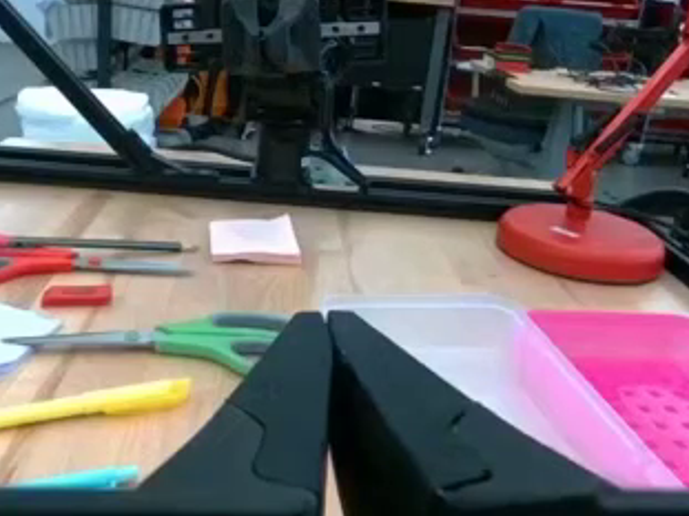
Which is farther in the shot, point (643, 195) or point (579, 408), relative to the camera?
point (643, 195)

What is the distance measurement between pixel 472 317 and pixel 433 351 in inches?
1.34

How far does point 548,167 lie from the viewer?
296.6 cm

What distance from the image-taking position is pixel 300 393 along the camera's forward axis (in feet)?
0.257

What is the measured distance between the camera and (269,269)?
59.1 cm

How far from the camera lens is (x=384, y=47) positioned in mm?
574

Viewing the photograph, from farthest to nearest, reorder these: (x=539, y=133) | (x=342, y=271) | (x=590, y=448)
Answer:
(x=539, y=133), (x=342, y=271), (x=590, y=448)

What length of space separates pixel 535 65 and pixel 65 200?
259.6 centimetres

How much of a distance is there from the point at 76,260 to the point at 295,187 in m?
0.264

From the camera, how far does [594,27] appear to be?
10.684 feet

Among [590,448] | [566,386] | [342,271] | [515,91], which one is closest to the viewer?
[590,448]

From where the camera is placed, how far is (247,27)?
529mm

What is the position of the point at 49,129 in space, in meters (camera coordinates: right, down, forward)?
(-0.936, -0.407, 2.157)

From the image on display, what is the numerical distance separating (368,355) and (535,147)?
328.4 centimetres

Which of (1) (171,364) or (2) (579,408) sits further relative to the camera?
(1) (171,364)

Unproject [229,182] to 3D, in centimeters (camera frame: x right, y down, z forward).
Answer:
(-12.2, -7.9, 73.6)

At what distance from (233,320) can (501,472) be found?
0.436 metres

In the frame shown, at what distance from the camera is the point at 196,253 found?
601 mm

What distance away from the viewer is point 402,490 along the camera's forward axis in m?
0.070

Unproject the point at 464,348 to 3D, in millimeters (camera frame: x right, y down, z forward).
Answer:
(76, 59, 493)

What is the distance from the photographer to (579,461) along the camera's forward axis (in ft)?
1.291

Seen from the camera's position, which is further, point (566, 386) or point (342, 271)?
point (342, 271)

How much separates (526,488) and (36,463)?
33.3 cm
